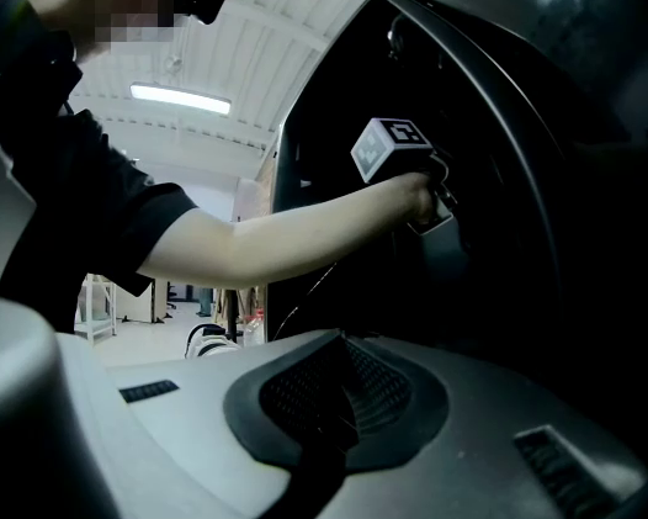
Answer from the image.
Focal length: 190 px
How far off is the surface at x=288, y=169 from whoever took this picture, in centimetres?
Roughly 34.7 centimetres
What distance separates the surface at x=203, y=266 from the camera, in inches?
Roughly 7.9 inches
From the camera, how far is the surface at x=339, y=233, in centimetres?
Roughly 20.5 centimetres
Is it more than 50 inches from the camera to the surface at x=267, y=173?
Yes
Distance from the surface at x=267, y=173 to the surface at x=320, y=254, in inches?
Roughly 89.9 inches
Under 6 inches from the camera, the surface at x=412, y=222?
No
